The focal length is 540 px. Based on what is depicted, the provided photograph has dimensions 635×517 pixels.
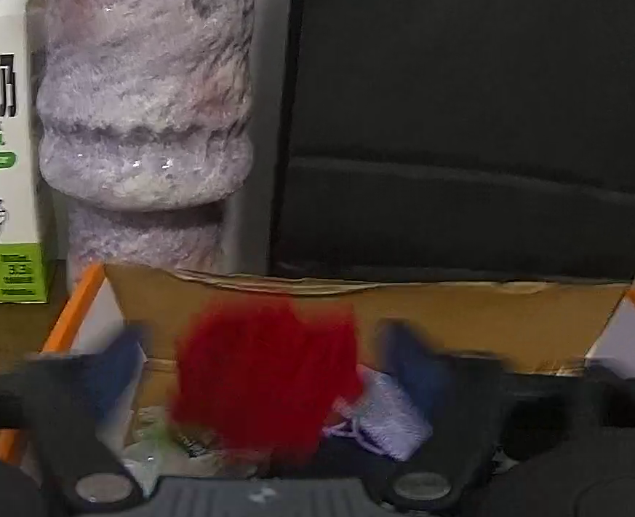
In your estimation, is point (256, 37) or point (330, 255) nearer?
point (330, 255)

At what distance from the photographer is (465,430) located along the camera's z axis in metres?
0.079

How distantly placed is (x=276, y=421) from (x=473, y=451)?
0.220 ft

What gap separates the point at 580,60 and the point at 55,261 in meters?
0.383

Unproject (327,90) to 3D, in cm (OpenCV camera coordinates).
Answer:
(0.6, -8.9, 28.0)

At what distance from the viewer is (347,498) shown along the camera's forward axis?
0.062 m

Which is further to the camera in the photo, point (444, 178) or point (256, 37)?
point (256, 37)

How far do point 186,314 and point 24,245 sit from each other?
131 mm

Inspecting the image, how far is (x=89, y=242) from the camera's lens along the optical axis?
31.4 centimetres

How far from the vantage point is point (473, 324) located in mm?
316

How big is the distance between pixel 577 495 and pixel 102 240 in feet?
0.984

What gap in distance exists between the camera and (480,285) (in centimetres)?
30.4

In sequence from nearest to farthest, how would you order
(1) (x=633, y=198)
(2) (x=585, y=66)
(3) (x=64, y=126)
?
(3) (x=64, y=126) → (2) (x=585, y=66) → (1) (x=633, y=198)

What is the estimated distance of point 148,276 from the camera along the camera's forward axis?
28.2 centimetres

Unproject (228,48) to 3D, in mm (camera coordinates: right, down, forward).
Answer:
(-47, -113, 274)

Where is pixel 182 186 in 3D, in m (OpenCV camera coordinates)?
(-0.072, -0.038, 0.283)

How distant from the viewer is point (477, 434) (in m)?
0.077

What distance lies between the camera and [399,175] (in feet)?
1.001

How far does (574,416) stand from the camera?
0.084 m

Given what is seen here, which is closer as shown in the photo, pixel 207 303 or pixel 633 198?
pixel 207 303

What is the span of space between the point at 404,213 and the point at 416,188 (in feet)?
0.053

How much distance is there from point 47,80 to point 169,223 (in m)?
0.110

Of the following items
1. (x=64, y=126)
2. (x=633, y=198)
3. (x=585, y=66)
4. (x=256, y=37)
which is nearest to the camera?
(x=64, y=126)
